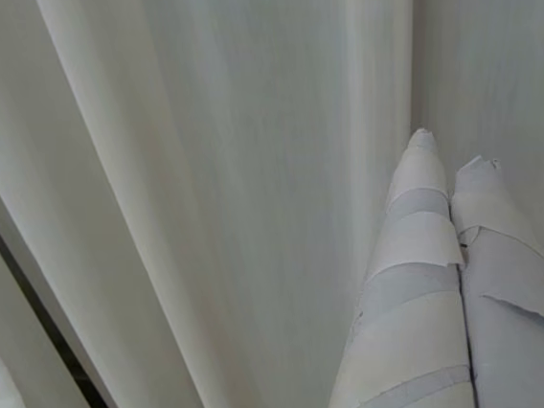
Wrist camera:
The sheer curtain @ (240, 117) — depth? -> 616 mm
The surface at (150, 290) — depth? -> 742 mm
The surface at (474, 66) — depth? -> 527 mm
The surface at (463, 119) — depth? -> 564 mm
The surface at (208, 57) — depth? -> 576 mm
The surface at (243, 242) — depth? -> 727 mm
